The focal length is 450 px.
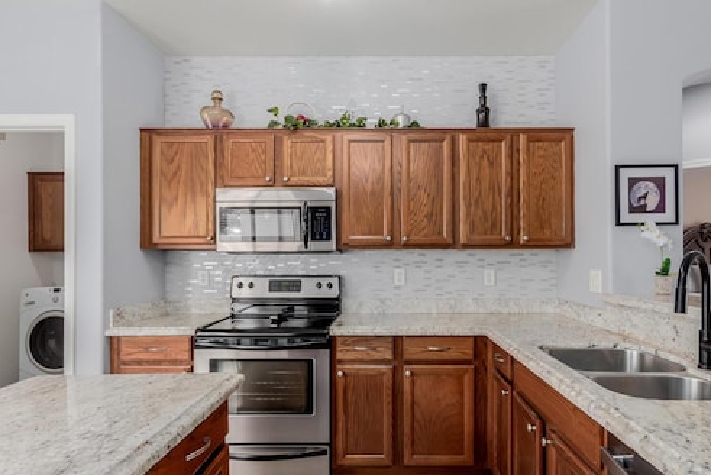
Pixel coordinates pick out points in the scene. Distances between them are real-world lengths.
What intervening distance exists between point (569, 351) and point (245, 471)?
192cm

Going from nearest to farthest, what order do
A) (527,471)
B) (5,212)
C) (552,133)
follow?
(527,471) → (552,133) → (5,212)

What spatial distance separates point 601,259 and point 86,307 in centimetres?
299

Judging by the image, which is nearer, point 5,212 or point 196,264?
point 196,264

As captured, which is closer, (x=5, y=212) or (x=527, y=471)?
(x=527, y=471)

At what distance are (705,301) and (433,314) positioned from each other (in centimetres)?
183

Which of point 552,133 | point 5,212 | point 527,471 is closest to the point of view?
point 527,471

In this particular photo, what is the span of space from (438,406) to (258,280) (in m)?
1.51

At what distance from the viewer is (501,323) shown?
8.86 ft

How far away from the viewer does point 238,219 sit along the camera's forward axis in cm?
301

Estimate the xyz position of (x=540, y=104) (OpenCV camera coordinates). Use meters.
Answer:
(1.37, -0.97, 3.26)

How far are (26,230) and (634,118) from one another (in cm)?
508

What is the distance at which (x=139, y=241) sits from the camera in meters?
3.05

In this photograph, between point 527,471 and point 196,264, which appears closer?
point 527,471

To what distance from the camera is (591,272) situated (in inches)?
103

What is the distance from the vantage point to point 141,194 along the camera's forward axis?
3052 millimetres

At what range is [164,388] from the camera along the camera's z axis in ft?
4.34

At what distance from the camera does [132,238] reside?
9.75 ft

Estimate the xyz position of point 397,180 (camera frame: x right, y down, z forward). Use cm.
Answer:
(28, -38, 299)

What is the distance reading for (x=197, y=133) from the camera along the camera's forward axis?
3075mm

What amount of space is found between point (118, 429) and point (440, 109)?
2.92 meters

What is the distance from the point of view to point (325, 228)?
2965 millimetres

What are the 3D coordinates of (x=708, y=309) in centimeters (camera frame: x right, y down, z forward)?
(122, 25, 147)
